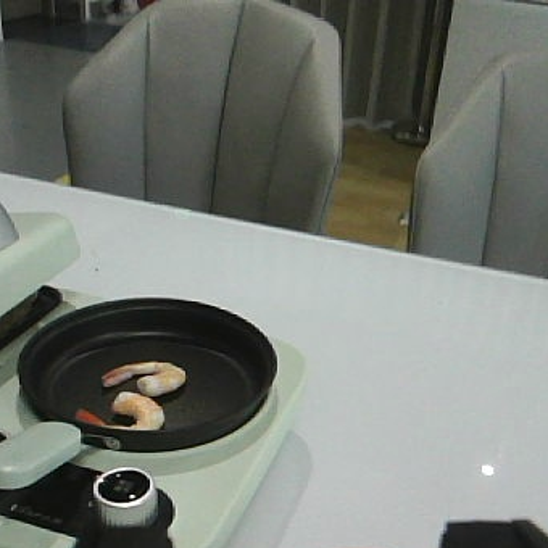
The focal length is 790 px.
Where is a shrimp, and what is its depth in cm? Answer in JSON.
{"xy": [160, 377], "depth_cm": 51.6}
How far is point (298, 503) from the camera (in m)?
0.525
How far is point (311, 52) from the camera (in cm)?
126.3
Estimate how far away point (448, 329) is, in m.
0.745
